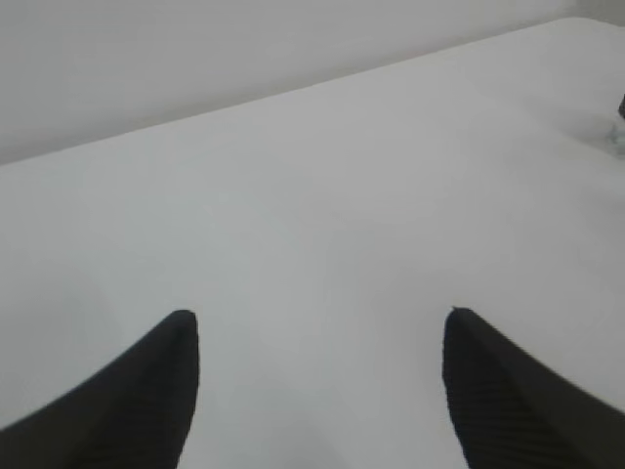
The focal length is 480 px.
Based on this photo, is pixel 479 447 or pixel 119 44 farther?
pixel 119 44

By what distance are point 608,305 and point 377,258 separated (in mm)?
121

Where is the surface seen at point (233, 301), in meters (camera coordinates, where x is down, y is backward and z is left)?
(0.043, -0.249, 0.041)

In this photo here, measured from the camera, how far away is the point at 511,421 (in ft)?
0.267

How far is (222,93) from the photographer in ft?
1.394

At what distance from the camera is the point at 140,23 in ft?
1.150

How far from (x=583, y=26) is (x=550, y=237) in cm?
47.0

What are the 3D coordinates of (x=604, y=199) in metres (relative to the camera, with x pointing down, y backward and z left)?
(-0.013, -0.327, -0.197)

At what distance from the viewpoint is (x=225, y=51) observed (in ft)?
1.319

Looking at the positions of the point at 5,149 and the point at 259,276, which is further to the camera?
the point at 5,149

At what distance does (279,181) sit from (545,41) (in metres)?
0.426

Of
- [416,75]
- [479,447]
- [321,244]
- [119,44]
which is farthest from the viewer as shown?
[416,75]

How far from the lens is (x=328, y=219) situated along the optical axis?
304 millimetres

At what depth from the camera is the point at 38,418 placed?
0.071 metres

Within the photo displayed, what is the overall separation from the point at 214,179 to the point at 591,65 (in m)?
0.430

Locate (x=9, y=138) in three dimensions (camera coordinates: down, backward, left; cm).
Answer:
(-5.7, -34.7, 21.7)

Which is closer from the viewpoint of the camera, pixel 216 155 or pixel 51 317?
pixel 51 317

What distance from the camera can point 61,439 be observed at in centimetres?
6.6

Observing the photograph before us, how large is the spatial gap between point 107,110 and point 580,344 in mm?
352

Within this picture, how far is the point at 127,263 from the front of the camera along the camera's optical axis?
0.270 metres

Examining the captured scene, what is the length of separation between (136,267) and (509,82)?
396 millimetres

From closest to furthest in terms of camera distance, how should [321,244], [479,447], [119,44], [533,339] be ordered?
1. [479,447]
2. [533,339]
3. [321,244]
4. [119,44]

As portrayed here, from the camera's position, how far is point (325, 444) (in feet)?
0.632
